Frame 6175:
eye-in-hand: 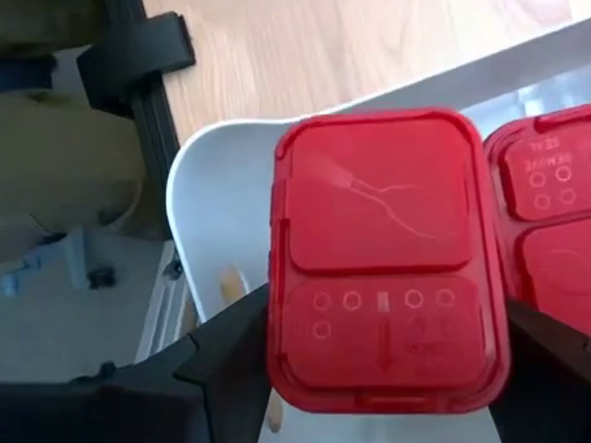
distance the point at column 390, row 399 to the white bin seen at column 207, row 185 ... 8.7 centimeters.
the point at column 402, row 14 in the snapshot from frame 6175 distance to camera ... 18.6 centimeters.
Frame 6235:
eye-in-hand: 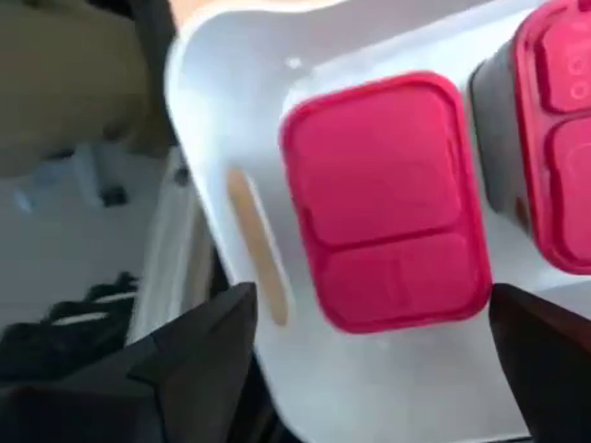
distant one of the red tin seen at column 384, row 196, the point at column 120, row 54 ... The point at column 120, row 54.
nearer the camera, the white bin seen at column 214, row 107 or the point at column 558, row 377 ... The point at column 558, row 377.
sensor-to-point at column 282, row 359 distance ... 13.4 centimeters.
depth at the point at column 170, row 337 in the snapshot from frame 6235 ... 7.5 centimeters.
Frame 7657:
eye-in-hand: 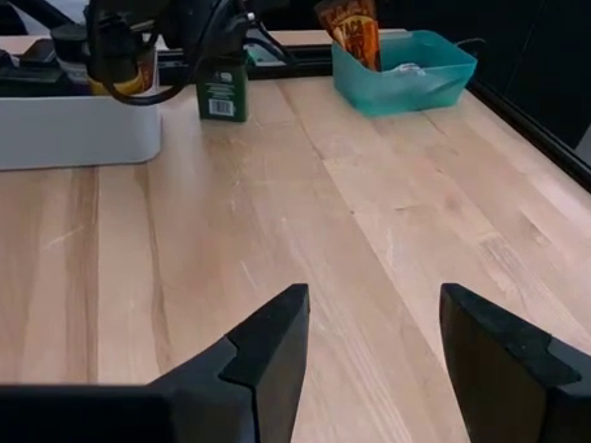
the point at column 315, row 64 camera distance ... 64.3 centimeters.
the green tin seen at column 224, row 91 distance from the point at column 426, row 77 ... 27.1 centimeters.
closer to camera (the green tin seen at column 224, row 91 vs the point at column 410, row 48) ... The green tin seen at column 224, row 91.
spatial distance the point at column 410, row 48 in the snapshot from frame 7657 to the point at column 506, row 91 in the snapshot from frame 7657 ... 106.1 centimeters.
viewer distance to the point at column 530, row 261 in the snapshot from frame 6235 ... 17.7 centimeters.
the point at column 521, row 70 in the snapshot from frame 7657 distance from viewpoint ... 145.6 centimeters.
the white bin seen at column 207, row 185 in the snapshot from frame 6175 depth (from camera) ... 13.3 centimeters.
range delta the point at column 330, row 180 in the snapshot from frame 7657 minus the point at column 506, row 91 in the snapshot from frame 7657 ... -104.0 centimeters.
